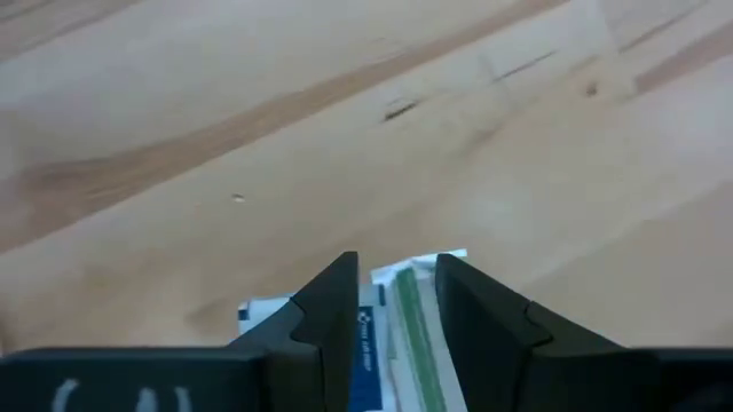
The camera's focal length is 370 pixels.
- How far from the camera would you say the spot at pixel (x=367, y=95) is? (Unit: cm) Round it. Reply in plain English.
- Measured from the camera, the spot at pixel (x=367, y=95) is 13cm away.
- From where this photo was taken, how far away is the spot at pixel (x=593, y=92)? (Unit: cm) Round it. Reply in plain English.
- Measured from the camera, the spot at pixel (x=593, y=92) is 14cm away.
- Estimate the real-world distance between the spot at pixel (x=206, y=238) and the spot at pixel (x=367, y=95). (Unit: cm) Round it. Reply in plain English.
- The 3D distance between the spot at pixel (x=206, y=238) and the spot at pixel (x=367, y=95) comes to 7cm.
